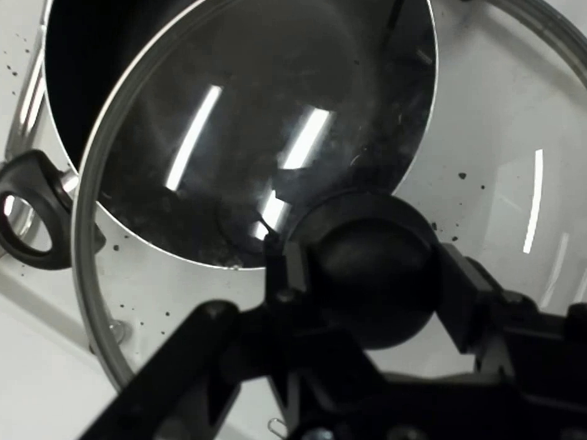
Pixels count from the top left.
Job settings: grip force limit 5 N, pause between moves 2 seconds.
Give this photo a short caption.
A gripper at the knob of a glass lid
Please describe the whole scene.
A black gripper is at a round glass lid with a black knob, seen from above. Partly beneath the lid is a dark pot with a shiny rim and a black handle at the left. They are on a pale surface with small dark specks, and bright streaks of light reflect off the glass.
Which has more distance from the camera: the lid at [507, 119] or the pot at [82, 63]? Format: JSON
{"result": "lid"}
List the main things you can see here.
Glass lid, black knob, dark pot, black gripper, pale surface
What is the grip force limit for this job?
The grip force limit is 5 N.
